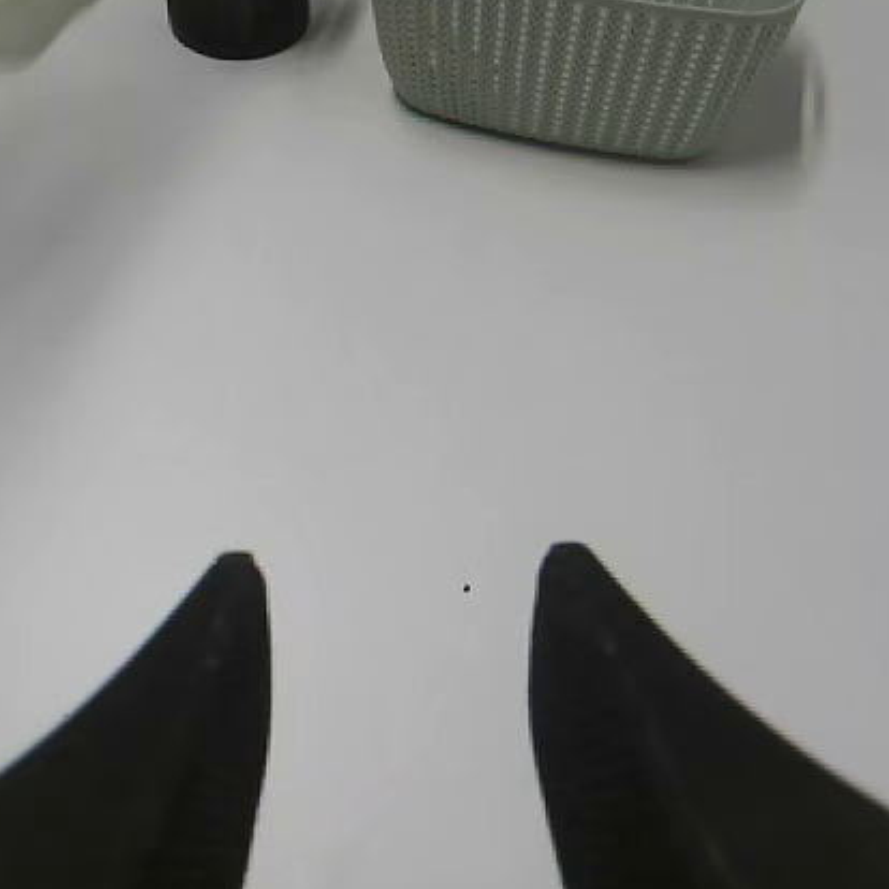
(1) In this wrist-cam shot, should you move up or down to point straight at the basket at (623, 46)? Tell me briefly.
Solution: Shift up, then it points at the basket at (623, 46).
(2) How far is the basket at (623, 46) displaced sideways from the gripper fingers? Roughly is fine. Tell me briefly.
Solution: Around 10 cm right.
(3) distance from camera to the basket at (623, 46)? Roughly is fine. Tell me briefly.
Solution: The basket at (623, 46) sits about 45 cm away.
